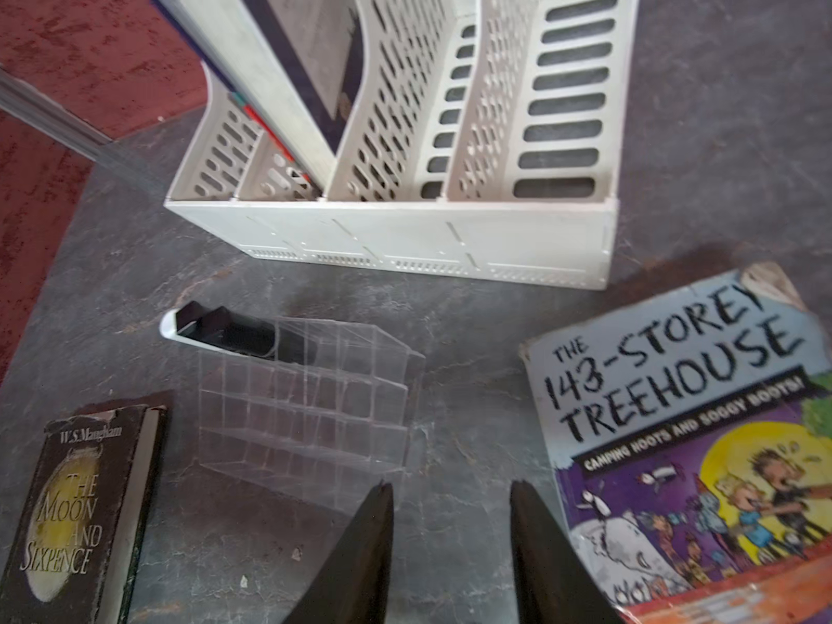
- Is the closest approach of the TCP's axis to the white plastic file rack @ (471,185) within 1.1 inches?
= No
- distance left right from fingers to the dark Maugham book @ (76,544) in inches? No need to be exact. Leave out the unit. Positive means right.
= -12
- From the end effector's own viewpoint, up or down to point at the dark Maugham book @ (76,544)?
= down
- Ignoring left-right and up-down, how far ahead of the fingers along the gripper's axis is the white plastic file rack @ (471,185) in inches? No need to be exact. Leave out the unit.
= 6
- What is the depth value of the dark Maugham book @ (76,544) in inches? No need to be exact. Leave out the unit.
= 11
